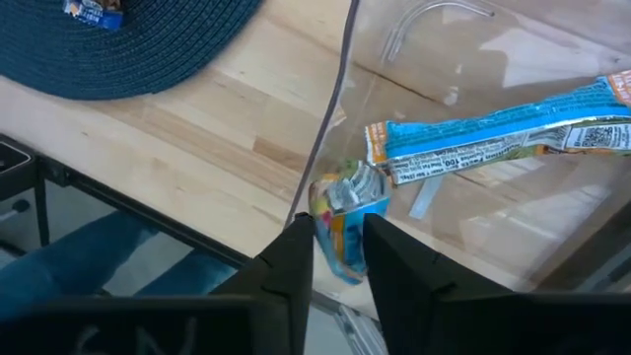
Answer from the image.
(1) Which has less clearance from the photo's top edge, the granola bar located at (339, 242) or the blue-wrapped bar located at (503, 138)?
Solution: the blue-wrapped bar
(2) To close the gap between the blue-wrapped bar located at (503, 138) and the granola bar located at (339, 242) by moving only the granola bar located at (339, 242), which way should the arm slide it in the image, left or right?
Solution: right
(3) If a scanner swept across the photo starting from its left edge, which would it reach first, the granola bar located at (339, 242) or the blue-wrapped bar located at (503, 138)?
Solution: the granola bar
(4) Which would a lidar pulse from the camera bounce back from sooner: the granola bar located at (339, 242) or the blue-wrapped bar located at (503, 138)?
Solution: the granola bar
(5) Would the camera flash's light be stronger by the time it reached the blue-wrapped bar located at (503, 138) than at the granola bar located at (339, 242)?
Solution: no
